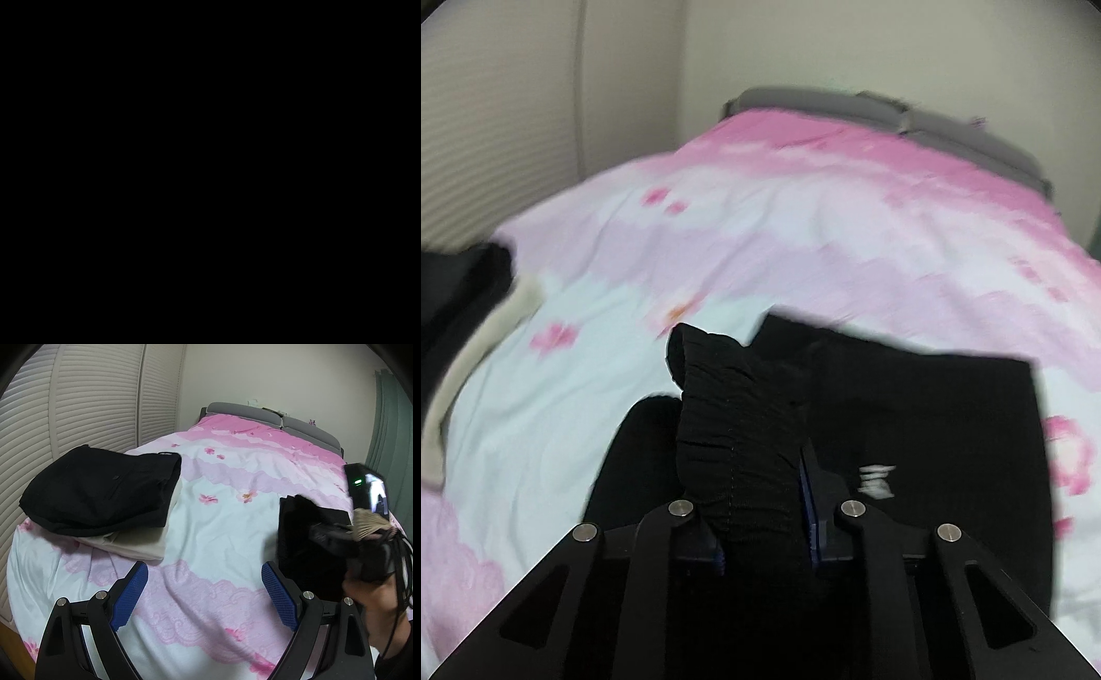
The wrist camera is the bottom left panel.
nearer the camera? the grey headboard at (258, 411) or the folded black garment at (103, 491)
In the depth comparison of the grey headboard at (258, 411) and the folded black garment at (103, 491), the closer one is the folded black garment.
The pink flowered cover at (220, 525) and the spot at (275, 474): which of them is farther from the lens?
Between the pink flowered cover at (220, 525) and the spot at (275, 474), the object deeper in the scene is the spot at (275, 474).
distance camera the spot at (237, 386)
Use centimetres.
From where the picture was taken, the spot at (237, 386) is about 148.4 centimeters away.
What distance separates the spot at (137, 616) from the camera, in centimetres?
In this image, the depth of the spot at (137, 616) is roughly 14.6 centimeters.
How far does the camera sit from the spot at (111, 419), in centimetres?
The estimated depth of the spot at (111, 419) from the camera is 89.0 centimeters.
